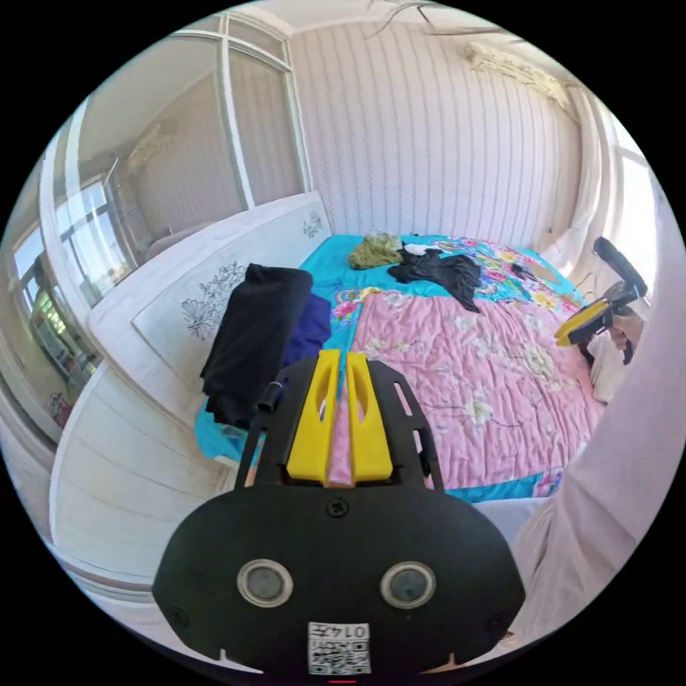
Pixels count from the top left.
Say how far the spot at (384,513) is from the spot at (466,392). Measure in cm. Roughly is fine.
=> 84 cm
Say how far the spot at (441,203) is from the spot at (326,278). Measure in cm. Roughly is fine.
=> 181 cm
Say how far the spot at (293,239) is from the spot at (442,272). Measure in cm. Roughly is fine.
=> 128 cm
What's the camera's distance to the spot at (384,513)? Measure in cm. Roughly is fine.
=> 4 cm
